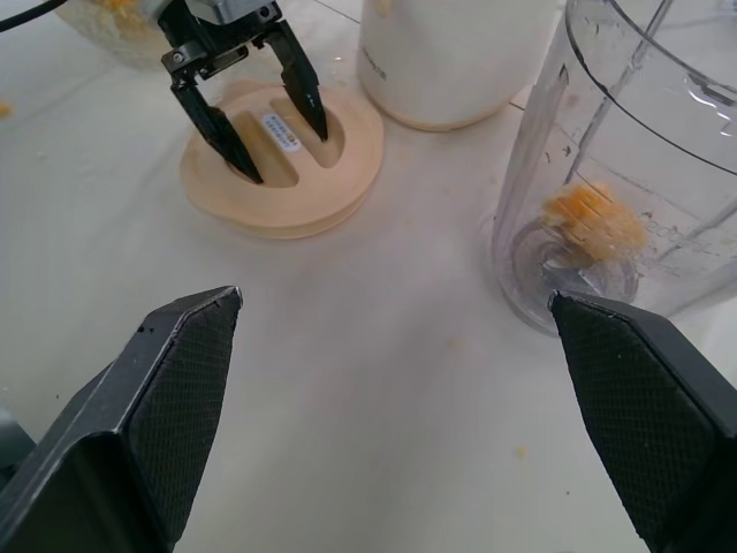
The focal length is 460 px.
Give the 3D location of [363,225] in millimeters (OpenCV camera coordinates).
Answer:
(-1, -34, 292)

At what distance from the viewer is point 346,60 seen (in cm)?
36.1

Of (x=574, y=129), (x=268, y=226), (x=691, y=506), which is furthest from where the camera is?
(x=268, y=226)

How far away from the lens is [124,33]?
31.3cm

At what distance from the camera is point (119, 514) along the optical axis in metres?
0.057

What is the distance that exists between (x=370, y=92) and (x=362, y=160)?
0.232 feet

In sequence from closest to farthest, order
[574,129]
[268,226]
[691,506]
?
[691,506], [574,129], [268,226]

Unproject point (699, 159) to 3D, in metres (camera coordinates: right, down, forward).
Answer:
(0.088, -0.031, 0.118)

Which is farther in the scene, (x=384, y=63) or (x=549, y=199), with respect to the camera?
(x=384, y=63)

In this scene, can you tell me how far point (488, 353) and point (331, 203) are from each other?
0.128 m

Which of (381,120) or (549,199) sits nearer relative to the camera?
(549,199)

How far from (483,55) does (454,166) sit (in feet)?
0.236

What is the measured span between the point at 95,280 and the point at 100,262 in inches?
0.50

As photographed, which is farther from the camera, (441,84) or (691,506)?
(441,84)

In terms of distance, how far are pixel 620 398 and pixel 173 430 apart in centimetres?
7.0

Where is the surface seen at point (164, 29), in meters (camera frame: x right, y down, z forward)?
(-0.109, -0.135, 0.242)

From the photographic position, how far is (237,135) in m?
0.285

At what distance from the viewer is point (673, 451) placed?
0.205 ft

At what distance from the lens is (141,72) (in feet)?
1.159

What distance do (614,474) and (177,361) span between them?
74 mm

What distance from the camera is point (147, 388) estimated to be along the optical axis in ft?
0.198

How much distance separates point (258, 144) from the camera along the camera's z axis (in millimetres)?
294

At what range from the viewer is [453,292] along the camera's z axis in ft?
0.892
